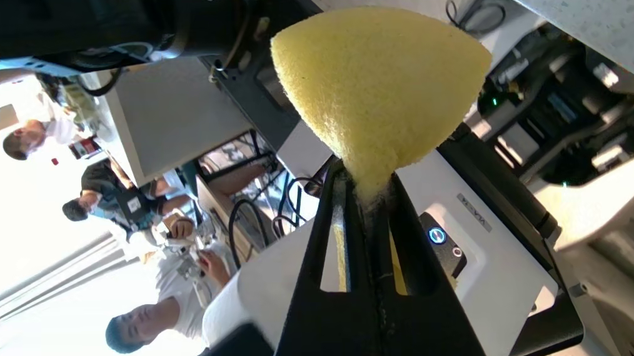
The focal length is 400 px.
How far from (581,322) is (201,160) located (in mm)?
1960

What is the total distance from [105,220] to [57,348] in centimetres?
120.1

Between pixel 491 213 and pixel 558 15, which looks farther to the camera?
pixel 491 213

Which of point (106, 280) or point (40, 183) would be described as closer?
point (40, 183)

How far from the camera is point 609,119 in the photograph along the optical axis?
2.716 ft

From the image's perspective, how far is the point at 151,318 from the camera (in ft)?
5.763

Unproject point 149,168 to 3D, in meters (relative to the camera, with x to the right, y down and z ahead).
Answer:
(-0.673, -0.036, 1.624)

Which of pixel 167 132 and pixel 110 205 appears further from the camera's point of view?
pixel 110 205

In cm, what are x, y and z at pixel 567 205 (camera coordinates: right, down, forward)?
(58.1, 6.3, 92.1)

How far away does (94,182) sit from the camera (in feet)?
11.895

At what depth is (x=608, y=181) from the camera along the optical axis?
0.827 metres

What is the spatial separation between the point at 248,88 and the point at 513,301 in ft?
1.142

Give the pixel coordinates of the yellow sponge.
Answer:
(377, 80)

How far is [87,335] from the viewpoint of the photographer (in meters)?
3.624

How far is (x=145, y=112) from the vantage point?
1501 millimetres

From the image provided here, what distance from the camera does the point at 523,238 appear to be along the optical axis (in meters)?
0.353

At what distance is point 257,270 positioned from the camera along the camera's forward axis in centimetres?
20.1

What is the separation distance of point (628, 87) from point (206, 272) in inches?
69.75
